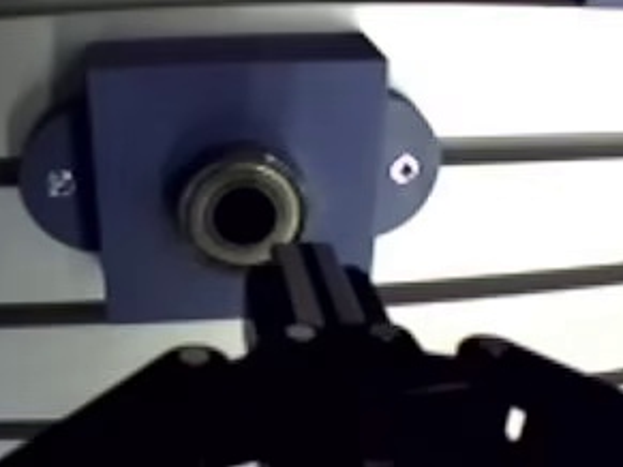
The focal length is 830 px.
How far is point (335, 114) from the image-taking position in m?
0.208

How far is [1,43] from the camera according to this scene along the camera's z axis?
0.205m

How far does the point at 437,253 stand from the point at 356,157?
0.063 meters

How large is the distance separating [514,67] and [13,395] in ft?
0.634

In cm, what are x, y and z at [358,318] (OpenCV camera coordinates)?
(0.9, 1.5, 14.9)

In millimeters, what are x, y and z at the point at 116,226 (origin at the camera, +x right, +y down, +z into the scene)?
(-51, -2, 210)

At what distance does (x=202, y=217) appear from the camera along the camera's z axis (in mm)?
204

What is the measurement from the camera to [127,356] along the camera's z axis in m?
0.262

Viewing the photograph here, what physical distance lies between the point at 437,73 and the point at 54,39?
10.8 cm

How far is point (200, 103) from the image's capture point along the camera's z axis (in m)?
0.199

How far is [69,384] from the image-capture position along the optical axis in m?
0.263

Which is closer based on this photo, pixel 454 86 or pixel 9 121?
pixel 9 121

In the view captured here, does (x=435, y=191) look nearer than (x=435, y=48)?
No

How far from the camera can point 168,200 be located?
20.9 centimetres

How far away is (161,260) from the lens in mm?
218

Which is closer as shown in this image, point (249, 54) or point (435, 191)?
point (249, 54)

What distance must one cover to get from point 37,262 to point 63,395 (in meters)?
0.053
